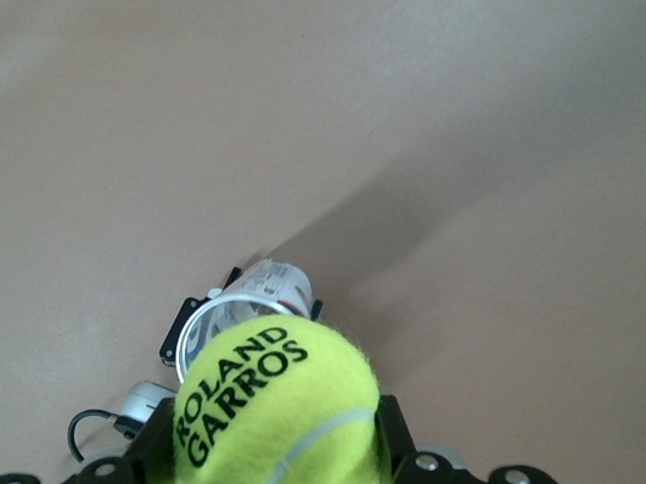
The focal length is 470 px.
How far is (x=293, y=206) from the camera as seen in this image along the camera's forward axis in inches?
17.86

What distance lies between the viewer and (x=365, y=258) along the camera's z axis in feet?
1.510

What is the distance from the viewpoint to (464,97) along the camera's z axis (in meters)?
0.437

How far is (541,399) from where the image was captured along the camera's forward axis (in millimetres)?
478

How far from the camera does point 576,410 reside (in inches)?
18.86

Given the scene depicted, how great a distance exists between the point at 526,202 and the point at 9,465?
60.8cm

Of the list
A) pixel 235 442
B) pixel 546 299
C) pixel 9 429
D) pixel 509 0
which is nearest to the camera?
pixel 235 442

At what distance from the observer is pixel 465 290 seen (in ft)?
1.518

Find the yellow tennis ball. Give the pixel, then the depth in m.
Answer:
(275, 431), 0.116 m

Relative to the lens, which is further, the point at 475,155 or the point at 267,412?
the point at 475,155

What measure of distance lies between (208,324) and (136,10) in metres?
0.319

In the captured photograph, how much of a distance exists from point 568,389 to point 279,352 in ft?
1.469

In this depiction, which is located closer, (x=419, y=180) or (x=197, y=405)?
(x=197, y=405)

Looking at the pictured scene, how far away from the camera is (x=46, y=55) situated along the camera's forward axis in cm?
43.5

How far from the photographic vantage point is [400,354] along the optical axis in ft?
1.555

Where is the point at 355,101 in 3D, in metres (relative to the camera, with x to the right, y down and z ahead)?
(0.030, -0.131, 0.439)

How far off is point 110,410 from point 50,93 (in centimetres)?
32.6

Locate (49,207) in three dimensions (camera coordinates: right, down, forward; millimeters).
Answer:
(-270, -34, 454)
